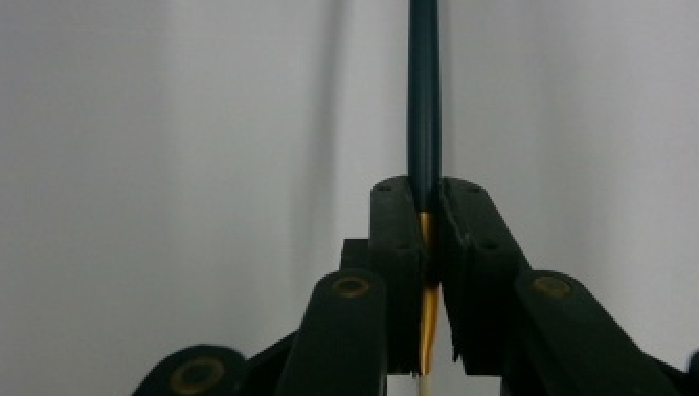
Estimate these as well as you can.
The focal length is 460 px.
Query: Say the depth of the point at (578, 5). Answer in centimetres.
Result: Roughly 15.5 cm.
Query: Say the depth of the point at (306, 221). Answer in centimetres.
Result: Roughly 15.6 cm.
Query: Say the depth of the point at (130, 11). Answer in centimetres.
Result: Roughly 14.8 cm.
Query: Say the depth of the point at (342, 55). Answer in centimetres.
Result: Roughly 15.3 cm.
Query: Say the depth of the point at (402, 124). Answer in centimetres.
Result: Roughly 15.5 cm.
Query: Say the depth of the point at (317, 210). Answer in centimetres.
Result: Roughly 15.6 cm.
